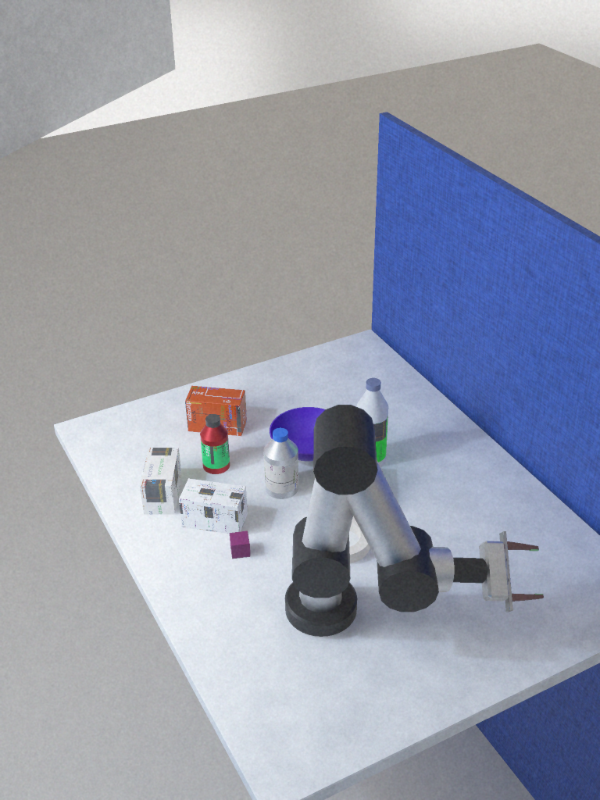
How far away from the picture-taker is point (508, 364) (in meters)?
2.041

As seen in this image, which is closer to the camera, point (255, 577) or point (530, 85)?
point (255, 577)

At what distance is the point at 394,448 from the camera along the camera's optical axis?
213.5 cm

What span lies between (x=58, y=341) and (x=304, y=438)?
232.8cm

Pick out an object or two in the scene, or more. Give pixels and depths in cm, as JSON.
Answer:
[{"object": "cube", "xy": [240, 544], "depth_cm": 185.6}]

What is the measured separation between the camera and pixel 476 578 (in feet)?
5.451

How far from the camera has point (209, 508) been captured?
190.0 cm

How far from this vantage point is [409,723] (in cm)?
157.8

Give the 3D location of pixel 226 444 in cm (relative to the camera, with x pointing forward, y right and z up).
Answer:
(204.8, -15.1, -9.3)

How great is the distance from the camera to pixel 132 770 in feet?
8.406

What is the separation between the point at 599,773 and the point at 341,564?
97.7 cm

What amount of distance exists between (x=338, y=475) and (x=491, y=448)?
71.3 centimetres

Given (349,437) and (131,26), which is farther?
(131,26)

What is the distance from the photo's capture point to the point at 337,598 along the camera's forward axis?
1716mm

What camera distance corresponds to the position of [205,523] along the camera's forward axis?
75.83 inches

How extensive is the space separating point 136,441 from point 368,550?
59.6 centimetres

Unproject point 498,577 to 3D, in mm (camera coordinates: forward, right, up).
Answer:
(1667, 334, -298)

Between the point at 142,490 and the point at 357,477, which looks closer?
the point at 357,477
